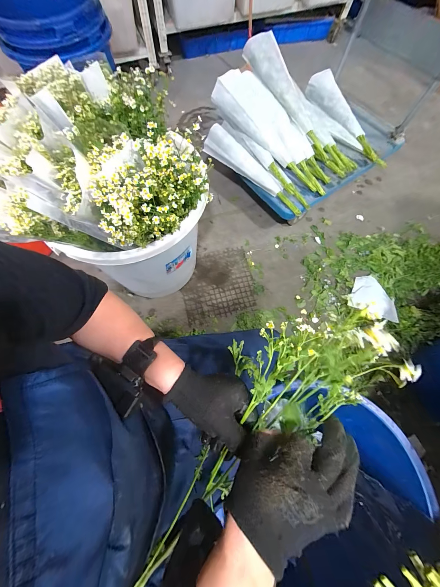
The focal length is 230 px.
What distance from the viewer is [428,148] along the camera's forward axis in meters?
1.60

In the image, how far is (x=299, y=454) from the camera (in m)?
0.25

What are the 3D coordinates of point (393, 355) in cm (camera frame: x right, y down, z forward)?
(80.4, 27.7, 115.1)

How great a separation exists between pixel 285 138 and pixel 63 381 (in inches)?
53.32

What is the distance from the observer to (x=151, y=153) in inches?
17.23

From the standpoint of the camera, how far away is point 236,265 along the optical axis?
48.37 inches

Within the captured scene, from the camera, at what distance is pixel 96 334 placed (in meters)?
0.31

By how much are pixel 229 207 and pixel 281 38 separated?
6.101 ft

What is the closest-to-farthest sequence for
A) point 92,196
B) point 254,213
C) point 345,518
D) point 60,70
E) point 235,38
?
point 345,518, point 92,196, point 60,70, point 254,213, point 235,38

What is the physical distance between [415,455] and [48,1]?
224.2 cm

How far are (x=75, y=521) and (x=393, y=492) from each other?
728 mm

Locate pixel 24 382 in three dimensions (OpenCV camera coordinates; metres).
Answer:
(-0.145, 0.064, 0.169)

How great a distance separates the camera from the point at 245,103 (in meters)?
1.11

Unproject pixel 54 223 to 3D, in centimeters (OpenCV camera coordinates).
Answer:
(-38.0, -16.2, 49.6)

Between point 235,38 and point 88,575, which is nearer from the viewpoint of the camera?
point 88,575

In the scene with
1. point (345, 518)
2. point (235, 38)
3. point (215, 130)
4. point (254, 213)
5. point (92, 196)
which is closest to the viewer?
point (345, 518)

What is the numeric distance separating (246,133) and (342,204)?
720mm

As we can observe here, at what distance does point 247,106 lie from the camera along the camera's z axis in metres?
1.11

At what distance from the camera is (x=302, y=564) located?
24.55 inches

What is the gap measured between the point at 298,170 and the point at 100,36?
3.614 ft

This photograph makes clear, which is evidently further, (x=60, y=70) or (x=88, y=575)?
(x=60, y=70)

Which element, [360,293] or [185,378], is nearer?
[185,378]

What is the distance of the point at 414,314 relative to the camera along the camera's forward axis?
1.17 meters
